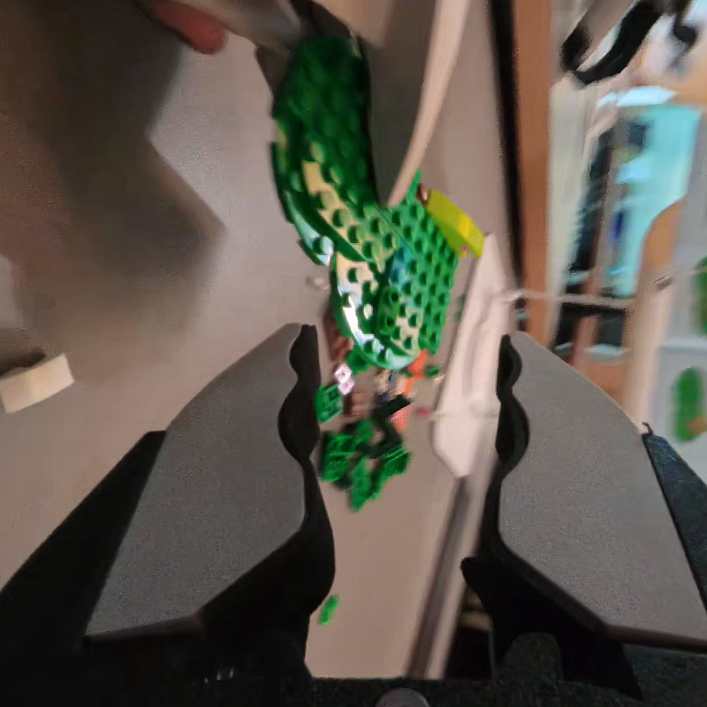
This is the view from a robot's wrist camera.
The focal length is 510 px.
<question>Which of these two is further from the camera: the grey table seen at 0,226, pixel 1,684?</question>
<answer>The grey table seen at 0,226</answer>
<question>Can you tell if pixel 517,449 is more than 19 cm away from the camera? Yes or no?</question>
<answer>No</answer>
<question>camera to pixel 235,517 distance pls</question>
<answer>7.6 cm</answer>
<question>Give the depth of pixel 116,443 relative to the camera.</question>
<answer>15.3 cm</answer>
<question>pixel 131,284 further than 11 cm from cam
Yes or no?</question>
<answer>Yes</answer>
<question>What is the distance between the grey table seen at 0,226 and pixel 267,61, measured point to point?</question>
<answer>7.9 cm</answer>
